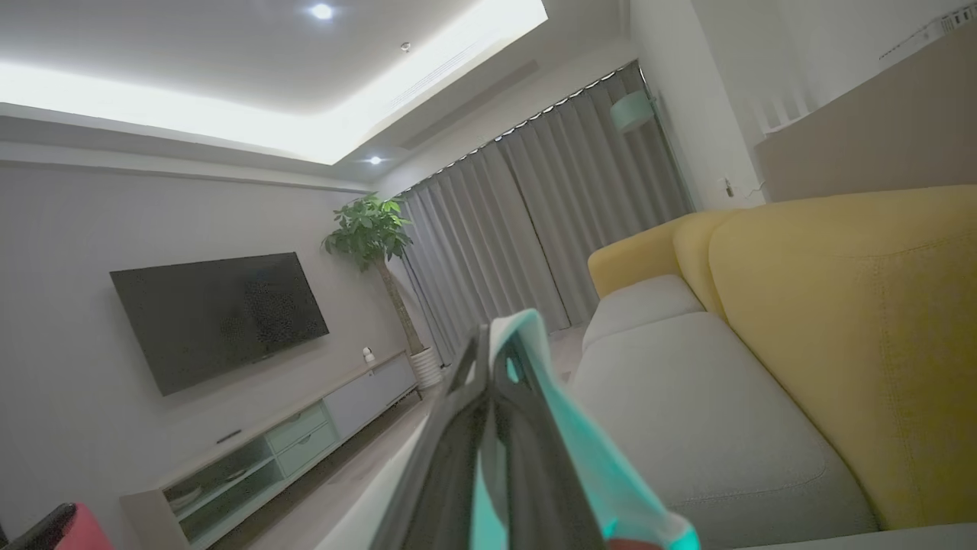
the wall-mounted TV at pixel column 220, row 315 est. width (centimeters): 73.4
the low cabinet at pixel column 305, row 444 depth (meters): 2.325
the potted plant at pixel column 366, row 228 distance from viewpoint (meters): 3.564
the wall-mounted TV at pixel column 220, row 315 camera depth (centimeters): 241.7
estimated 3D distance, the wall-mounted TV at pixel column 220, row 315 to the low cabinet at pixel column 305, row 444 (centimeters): 100.7
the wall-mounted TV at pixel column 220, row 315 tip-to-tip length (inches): 48.0
